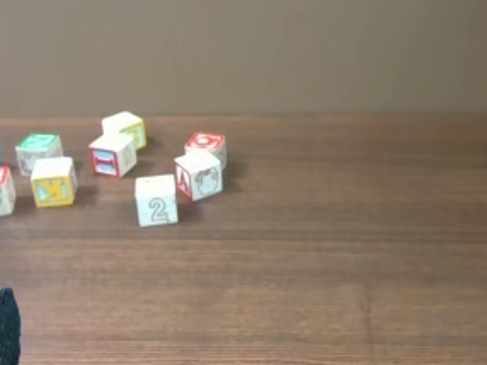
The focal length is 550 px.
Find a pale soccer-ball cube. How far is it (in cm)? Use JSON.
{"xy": [157, 202], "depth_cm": 43.2}
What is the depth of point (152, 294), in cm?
36.9
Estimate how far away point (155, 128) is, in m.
0.603
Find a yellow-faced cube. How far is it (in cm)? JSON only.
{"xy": [55, 183], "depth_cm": 45.6}
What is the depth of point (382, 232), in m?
0.430
